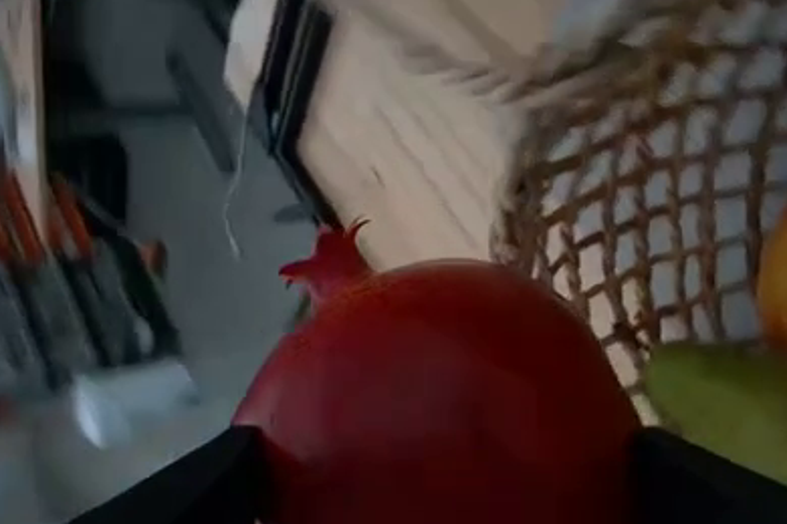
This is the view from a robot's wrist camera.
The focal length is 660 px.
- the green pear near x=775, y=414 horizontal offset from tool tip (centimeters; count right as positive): 13.4
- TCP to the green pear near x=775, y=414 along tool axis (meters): 0.127
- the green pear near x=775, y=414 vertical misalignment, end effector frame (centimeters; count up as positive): -5.3
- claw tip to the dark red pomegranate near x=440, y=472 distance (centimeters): 1.7
